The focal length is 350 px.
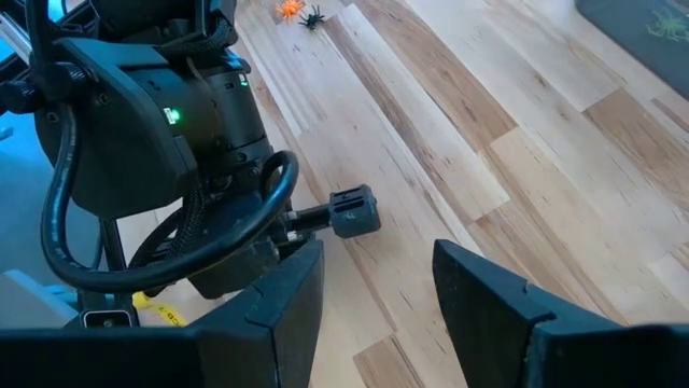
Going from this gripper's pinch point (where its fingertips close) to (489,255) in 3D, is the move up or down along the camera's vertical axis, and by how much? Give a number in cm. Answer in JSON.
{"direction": "down", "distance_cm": 3.0}

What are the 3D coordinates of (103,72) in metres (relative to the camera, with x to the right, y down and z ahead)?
(-0.106, -0.052, 0.148)

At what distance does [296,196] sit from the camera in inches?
13.40

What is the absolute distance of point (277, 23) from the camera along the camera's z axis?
1.378 feet

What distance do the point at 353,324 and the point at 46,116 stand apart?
0.24 metres

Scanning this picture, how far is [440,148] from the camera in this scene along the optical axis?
0.31 metres

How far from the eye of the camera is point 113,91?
14.8 cm

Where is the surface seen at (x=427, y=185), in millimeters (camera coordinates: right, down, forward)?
(68, -7, 306)

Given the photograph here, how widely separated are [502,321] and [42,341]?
69mm

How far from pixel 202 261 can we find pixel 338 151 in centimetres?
22.3

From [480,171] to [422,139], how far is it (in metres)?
0.06

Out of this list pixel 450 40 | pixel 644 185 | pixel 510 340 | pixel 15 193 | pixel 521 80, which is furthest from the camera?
pixel 15 193

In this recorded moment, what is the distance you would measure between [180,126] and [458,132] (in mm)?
232

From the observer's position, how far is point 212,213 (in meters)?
0.21

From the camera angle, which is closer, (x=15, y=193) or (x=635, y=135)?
(x=635, y=135)

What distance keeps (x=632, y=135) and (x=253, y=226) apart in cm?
29.7

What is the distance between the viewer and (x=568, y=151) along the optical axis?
0.28m

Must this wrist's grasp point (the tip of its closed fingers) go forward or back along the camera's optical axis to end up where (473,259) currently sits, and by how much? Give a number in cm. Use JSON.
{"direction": "back", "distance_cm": 2.0}

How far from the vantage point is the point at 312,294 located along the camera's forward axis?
0.08 meters

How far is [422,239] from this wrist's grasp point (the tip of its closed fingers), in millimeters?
192

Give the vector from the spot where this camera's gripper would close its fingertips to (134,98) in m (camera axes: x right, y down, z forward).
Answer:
(-0.104, -0.060, 0.040)

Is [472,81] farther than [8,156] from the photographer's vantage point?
No

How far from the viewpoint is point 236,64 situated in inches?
9.27

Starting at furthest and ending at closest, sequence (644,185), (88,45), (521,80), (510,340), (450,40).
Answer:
1. (450,40)
2. (521,80)
3. (644,185)
4. (88,45)
5. (510,340)

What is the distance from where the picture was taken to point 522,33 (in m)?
0.32

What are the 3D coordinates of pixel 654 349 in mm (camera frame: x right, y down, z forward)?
(33, 17, 38)
